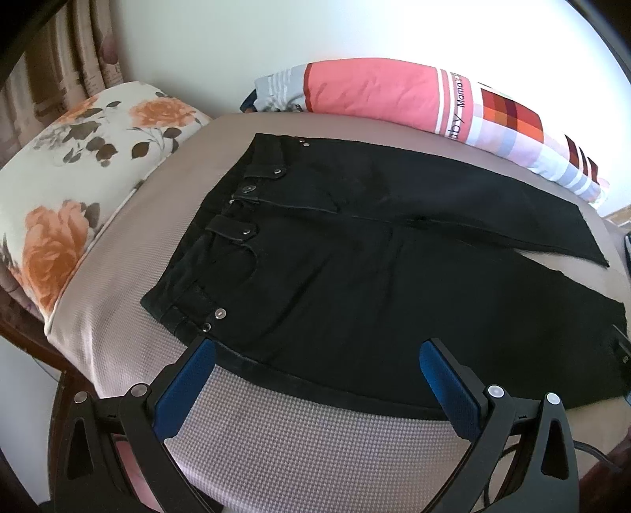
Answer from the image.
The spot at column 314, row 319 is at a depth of 0.19 m.
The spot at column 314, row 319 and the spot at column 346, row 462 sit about 0.12 m from each other.
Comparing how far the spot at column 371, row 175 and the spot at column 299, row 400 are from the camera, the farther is the spot at column 371, row 175.
